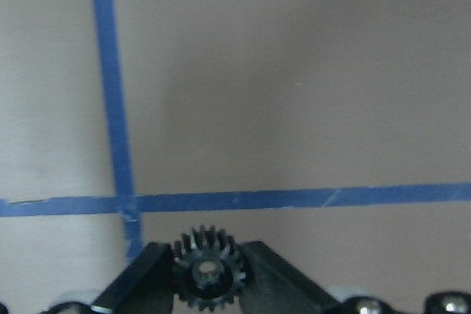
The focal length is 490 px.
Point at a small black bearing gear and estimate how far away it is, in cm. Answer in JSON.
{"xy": [199, 255], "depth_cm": 14.3}
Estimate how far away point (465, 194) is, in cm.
24.4
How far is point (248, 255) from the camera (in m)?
0.14
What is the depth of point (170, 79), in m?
0.24
